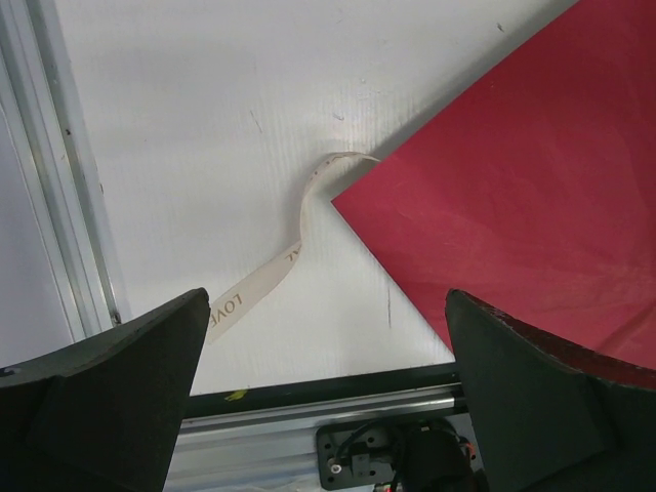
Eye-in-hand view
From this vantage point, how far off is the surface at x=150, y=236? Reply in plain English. Relative to the camera, the surface at x=150, y=236 sits at a depth of 0.30 m.
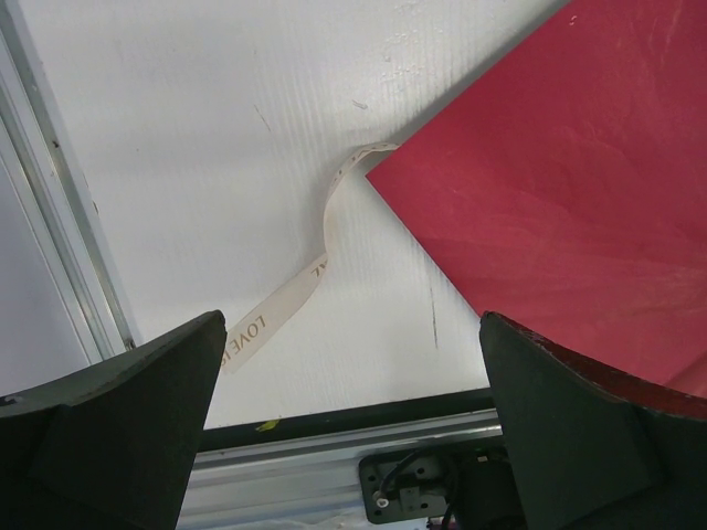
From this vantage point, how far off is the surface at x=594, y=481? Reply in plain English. Relative to the camera, the surface at x=594, y=481 sits at a depth of 0.08 m.
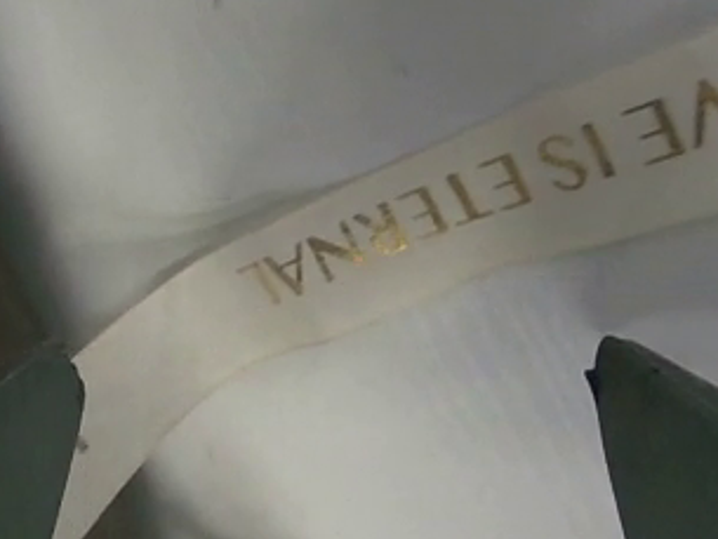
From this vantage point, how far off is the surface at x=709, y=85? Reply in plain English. Relative to the camera, the surface at x=709, y=85 sits at a depth of 0.13 m.
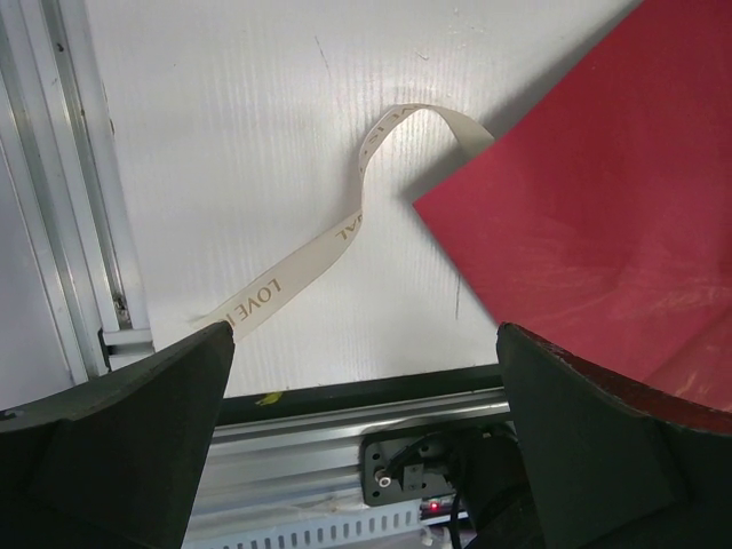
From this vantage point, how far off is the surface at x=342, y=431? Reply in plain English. Relative to the camera, the surface at x=342, y=431 sits at a depth of 0.35 m.
